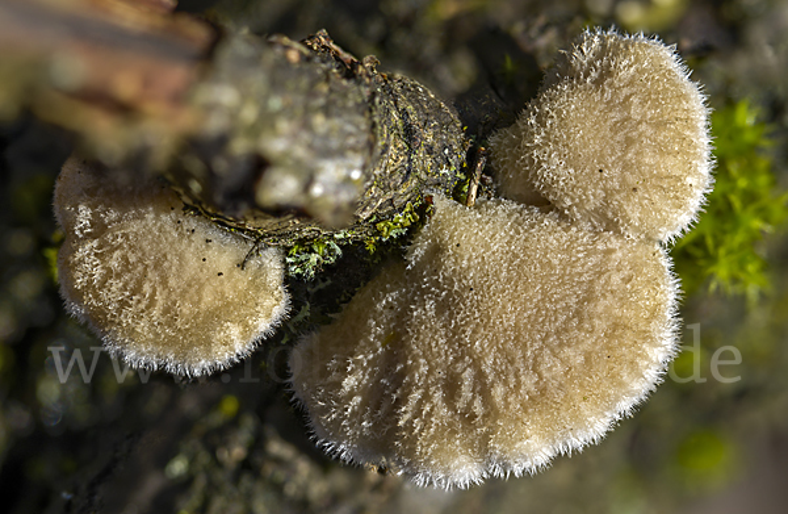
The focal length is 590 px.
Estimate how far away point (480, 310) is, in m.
0.032
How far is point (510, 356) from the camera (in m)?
0.032
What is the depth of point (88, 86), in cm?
1.9
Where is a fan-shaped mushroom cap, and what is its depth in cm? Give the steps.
Position in the image: (490, 346)
Endpoints: (309, 409), (674, 283)
Apparent span = sqrt((674 - 309)^2 + (409 - 283)^2) = 386 px
Actual span: about 2.2 cm
Depth = focal length * actual span / apparent span = 590 * 2.2 / 386 = 3.4 cm
